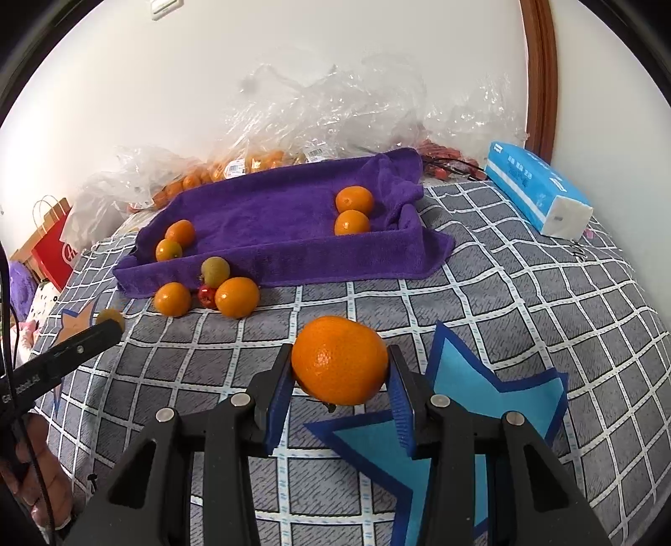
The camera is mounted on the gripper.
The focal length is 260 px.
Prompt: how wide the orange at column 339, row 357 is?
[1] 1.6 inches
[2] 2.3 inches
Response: 1

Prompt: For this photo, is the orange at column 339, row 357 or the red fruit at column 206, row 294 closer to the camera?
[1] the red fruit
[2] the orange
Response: 2

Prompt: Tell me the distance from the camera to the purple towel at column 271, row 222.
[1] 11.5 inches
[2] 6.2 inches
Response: 1

